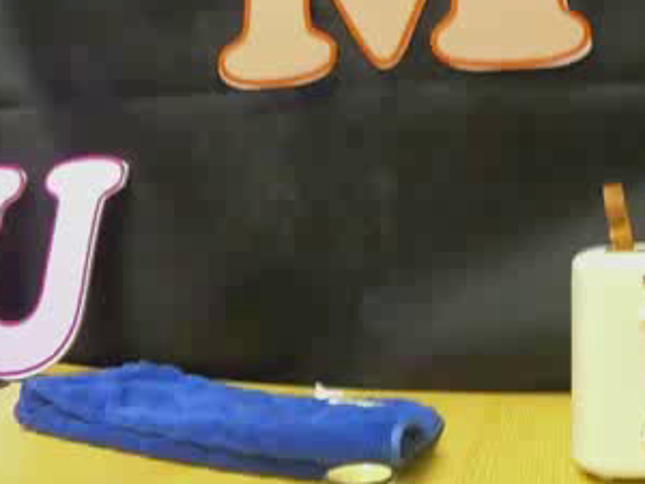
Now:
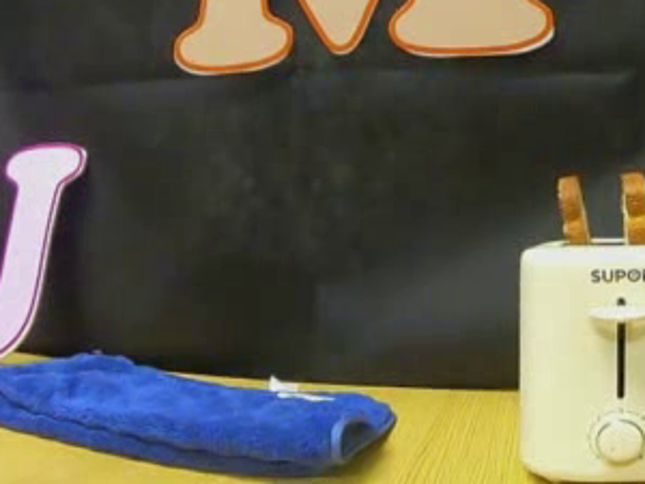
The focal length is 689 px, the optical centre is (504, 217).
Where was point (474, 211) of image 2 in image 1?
[514, 221]
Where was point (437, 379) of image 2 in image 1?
[482, 384]
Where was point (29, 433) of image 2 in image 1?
[81, 442]
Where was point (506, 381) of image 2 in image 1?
[554, 384]
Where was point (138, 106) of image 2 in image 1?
[178, 120]
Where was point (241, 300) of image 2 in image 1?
[287, 308]
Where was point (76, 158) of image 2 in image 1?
[117, 171]
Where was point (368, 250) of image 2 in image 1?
[413, 259]
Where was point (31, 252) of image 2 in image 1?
[73, 265]
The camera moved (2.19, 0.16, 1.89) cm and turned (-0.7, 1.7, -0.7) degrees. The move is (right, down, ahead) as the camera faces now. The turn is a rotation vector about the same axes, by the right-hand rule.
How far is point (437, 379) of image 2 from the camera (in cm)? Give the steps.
Same point in image 1: (482, 384)
Lens distortion: too large to triangulate
Depth ~ 72.5 cm
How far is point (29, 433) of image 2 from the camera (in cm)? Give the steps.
Same point in image 1: (81, 442)
Lens distortion: too large to triangulate
Depth ~ 45.4 cm
